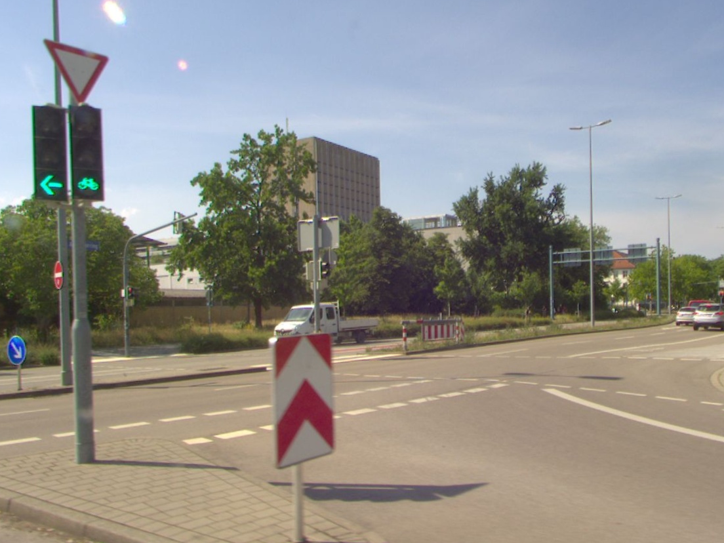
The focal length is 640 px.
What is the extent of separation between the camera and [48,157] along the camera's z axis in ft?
19.6

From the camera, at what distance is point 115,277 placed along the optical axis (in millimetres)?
40403

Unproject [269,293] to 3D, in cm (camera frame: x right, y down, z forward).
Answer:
(-628, 149, 4484)

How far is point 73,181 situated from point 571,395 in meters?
8.28

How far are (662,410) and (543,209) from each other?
238 feet

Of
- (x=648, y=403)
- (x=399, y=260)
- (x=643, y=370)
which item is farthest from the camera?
(x=399, y=260)

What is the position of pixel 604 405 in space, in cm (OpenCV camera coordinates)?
(384, 204, 982)

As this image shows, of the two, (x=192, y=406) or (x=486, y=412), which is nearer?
(x=486, y=412)

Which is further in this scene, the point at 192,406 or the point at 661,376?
the point at 661,376

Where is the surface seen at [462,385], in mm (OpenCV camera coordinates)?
(1944, 2120, 12224)

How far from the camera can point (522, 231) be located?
76500 mm

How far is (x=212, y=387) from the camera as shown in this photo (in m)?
13.9

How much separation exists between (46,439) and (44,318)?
1221 inches

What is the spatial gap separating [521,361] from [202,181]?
37655 mm

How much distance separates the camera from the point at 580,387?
1159cm

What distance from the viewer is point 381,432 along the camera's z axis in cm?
807

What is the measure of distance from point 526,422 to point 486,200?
71.2 meters

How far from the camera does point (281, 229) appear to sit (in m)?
45.1

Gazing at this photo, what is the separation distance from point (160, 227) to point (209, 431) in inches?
851

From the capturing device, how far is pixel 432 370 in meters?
16.3

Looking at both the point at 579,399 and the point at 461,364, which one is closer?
the point at 579,399

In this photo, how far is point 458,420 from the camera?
8800 millimetres

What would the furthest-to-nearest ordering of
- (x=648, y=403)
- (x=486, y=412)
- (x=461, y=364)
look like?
1. (x=461, y=364)
2. (x=648, y=403)
3. (x=486, y=412)
